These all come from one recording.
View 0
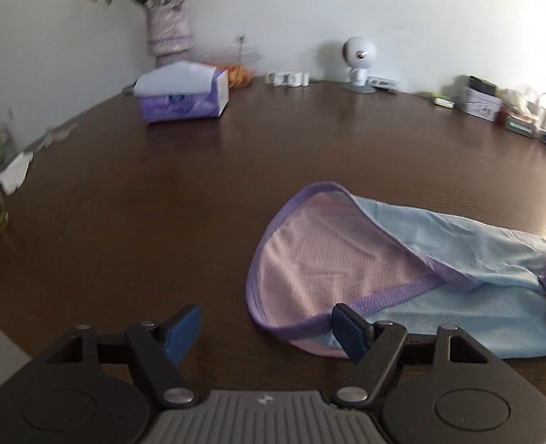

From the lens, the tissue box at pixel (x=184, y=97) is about 439 mm away.
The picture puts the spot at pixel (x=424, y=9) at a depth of 529 mm.
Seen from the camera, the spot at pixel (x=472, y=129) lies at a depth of 491 mm.
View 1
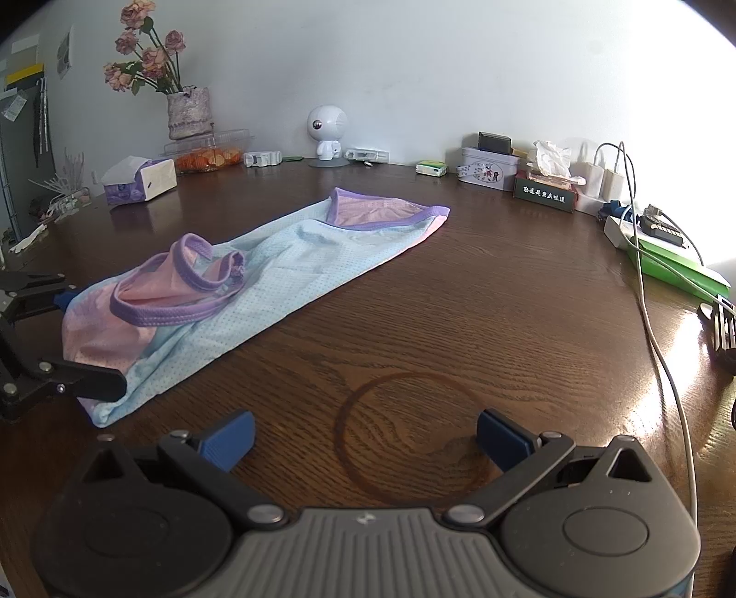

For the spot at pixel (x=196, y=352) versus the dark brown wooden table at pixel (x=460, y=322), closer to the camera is the spot at pixel (x=196, y=352).
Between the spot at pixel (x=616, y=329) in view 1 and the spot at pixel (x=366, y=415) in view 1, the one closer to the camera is the spot at pixel (x=366, y=415) in view 1.
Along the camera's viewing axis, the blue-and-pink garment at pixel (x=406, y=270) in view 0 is 200 mm out.
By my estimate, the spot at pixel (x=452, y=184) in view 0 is 320 mm from the camera.
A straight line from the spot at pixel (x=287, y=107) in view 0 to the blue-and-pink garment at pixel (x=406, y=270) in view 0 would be 410 mm long.
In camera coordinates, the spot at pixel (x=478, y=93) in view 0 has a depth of 549 mm.
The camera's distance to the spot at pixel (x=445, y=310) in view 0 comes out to 174 mm.
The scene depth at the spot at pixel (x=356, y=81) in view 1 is 597 mm.
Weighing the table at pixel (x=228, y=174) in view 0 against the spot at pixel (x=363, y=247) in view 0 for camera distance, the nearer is the spot at pixel (x=363, y=247) in view 0.
